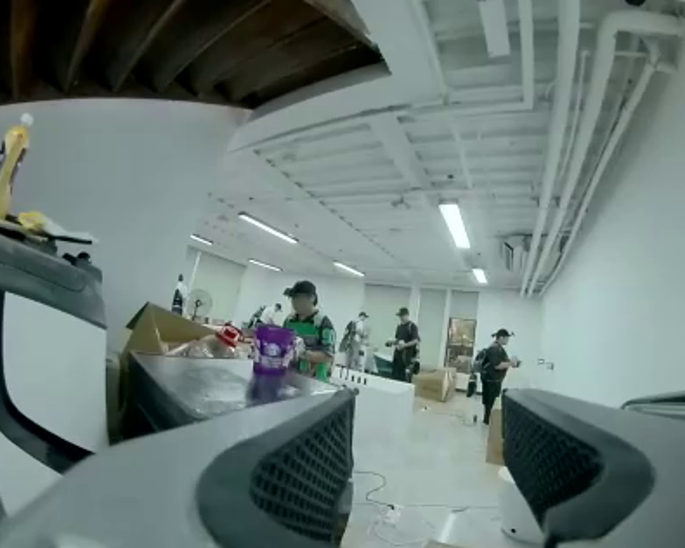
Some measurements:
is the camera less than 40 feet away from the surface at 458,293 yes
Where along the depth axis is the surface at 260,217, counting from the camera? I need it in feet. It's about 15.5 feet away.
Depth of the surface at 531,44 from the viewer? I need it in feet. Around 2.2 feet.
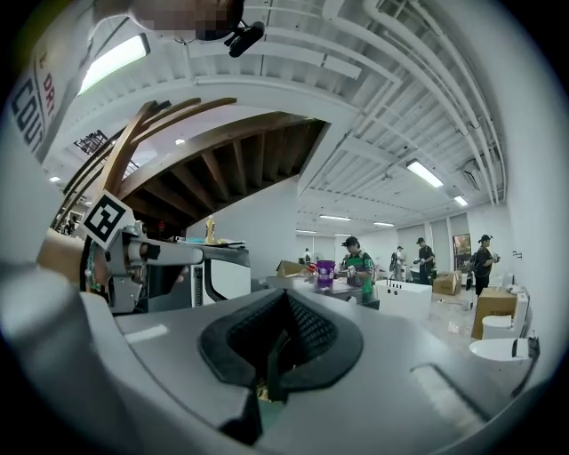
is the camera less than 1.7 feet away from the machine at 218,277 no
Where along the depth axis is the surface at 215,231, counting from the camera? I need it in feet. It's about 6.4 feet away.
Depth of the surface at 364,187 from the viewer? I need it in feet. Around 9.1 feet.
